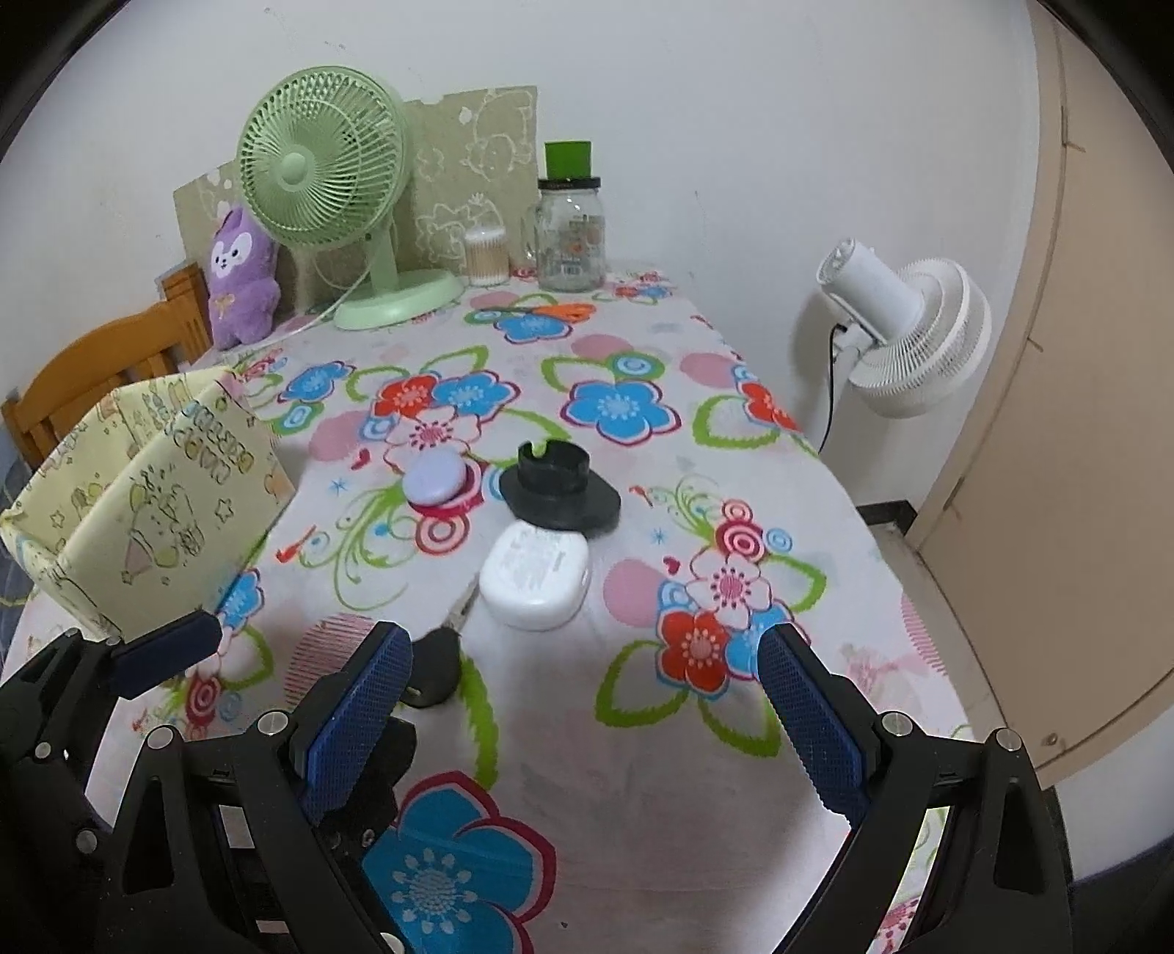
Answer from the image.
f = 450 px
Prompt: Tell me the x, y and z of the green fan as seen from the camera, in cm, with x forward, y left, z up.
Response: (27.3, 24.1, 32.5)

